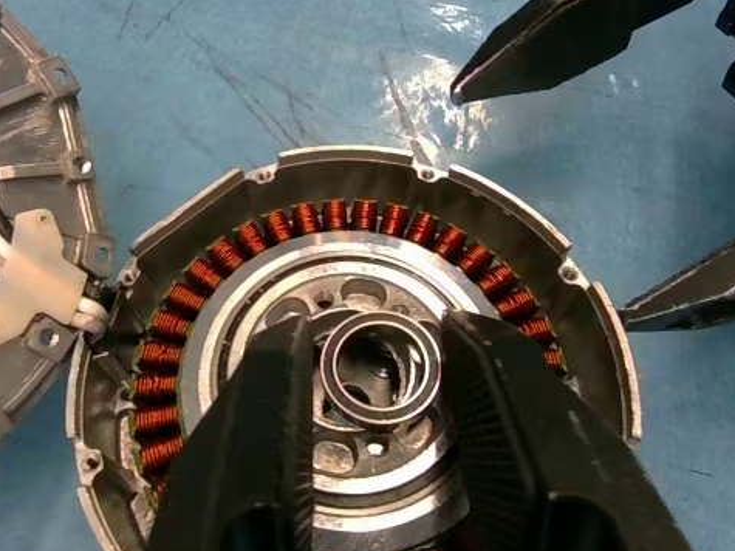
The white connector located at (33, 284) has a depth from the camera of 0.10 metres.
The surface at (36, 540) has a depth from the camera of 0.13 metres.
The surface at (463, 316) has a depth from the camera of 0.10 metres.
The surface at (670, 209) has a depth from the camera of 0.17 metres.
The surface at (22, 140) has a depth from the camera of 0.10 metres.
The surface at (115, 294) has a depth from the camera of 0.11 metres.
